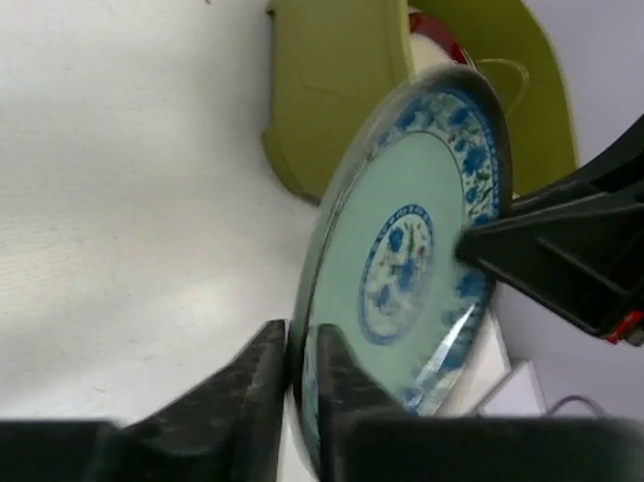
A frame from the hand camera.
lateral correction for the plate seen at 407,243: 3.8 cm to the right
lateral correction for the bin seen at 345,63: 2.2 cm to the right
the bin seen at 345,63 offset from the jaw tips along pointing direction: 29.7 cm
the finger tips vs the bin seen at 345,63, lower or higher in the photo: lower
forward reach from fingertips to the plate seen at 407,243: 6.0 cm
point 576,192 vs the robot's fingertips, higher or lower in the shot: higher
